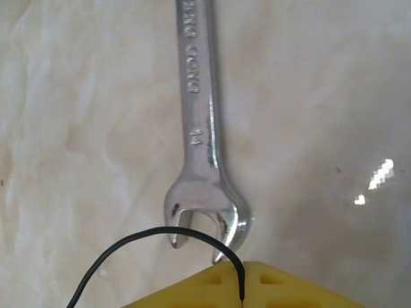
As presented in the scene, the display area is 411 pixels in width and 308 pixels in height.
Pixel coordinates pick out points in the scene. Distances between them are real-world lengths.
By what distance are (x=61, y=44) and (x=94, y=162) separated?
0.182 feet

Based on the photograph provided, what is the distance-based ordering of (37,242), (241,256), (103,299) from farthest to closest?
(37,242), (103,299), (241,256)

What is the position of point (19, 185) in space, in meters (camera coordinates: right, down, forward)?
(-0.090, 0.015, 0.180)

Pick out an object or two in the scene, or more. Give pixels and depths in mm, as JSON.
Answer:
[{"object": "steel wrench", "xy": [196, 91], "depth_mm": 119}]

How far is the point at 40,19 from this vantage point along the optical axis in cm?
16.7

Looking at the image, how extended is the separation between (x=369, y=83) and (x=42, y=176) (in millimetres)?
146

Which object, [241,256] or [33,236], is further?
[33,236]

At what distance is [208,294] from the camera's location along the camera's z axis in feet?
0.240

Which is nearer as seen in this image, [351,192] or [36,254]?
[351,192]

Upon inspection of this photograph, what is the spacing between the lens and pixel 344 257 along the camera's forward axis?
98 mm

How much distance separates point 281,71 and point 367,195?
0.045 m

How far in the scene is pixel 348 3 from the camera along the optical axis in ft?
0.311

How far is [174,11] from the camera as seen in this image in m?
0.127

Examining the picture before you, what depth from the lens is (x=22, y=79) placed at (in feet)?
0.576

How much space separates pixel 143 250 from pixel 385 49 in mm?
109

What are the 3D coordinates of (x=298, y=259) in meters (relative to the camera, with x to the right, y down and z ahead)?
(0.029, 0.032, 0.105)

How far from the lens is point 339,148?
98 mm

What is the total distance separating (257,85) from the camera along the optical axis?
11.1cm
